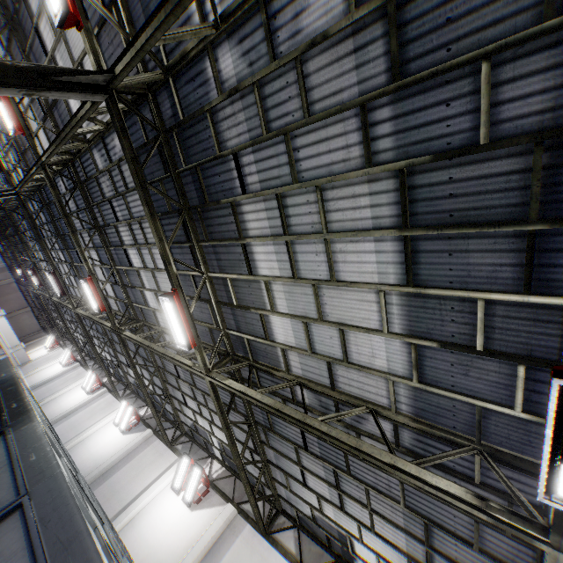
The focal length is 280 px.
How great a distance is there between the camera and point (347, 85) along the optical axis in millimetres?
4051

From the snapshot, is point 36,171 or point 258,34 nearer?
point 258,34

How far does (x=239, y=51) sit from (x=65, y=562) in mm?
7100

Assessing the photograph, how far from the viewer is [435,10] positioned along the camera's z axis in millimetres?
3180

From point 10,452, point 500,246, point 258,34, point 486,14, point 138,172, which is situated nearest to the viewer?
point 486,14

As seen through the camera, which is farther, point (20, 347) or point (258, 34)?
point (20, 347)

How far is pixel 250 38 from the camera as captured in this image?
15.5 feet

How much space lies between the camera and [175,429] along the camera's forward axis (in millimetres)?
16172

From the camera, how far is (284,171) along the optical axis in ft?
17.4

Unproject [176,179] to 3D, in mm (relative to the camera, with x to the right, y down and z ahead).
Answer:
(-2740, -2671, 7336)

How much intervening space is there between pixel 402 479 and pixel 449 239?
5584 millimetres

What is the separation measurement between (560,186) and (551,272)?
1.01m

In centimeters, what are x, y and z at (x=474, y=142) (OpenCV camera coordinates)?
(233, -167, 340)

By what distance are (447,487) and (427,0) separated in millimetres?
6483

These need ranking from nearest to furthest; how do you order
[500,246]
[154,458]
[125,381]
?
[500,246], [154,458], [125,381]

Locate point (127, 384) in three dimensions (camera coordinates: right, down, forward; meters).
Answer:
(-11.67, 7.81, 21.28)

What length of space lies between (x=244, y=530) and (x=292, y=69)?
1496 centimetres

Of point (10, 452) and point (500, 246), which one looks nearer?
point (500, 246)

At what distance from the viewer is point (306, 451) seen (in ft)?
28.0

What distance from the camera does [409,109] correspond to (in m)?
3.69

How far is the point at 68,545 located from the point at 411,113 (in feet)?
20.0

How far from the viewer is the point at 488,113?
317 centimetres

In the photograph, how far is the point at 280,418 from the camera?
28.8ft
